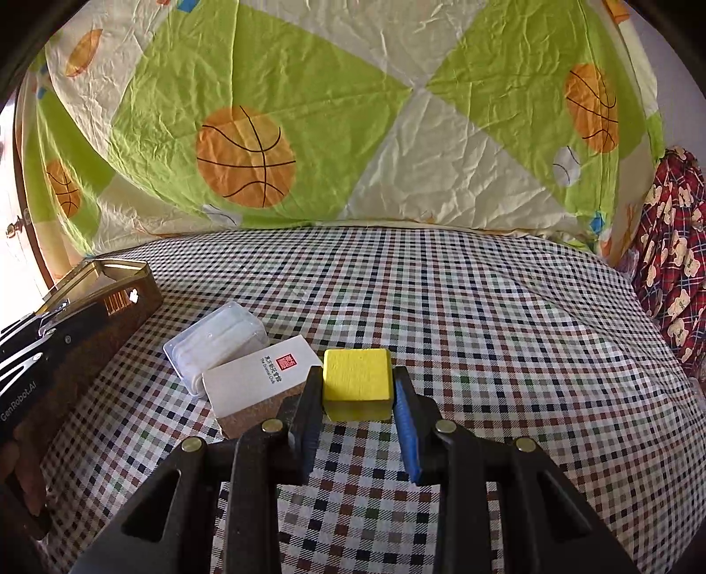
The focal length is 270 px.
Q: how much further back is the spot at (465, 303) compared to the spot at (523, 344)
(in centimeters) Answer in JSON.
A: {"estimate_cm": 4.7}
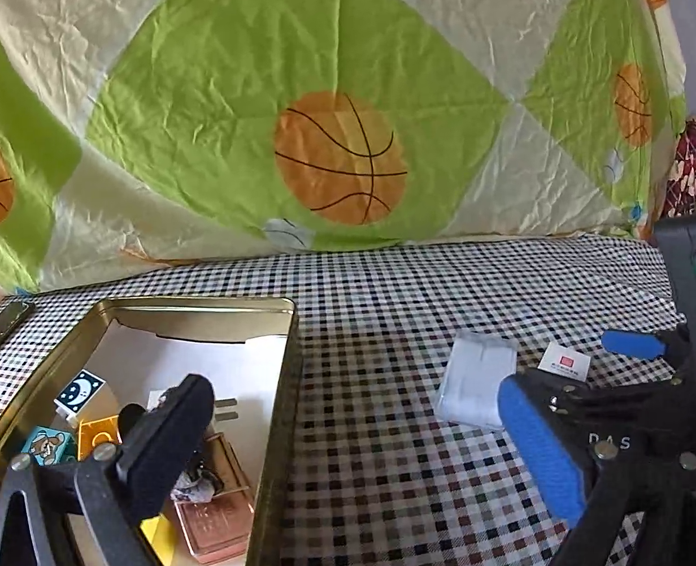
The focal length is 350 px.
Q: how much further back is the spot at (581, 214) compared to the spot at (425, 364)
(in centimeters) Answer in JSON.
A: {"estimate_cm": 20.6}
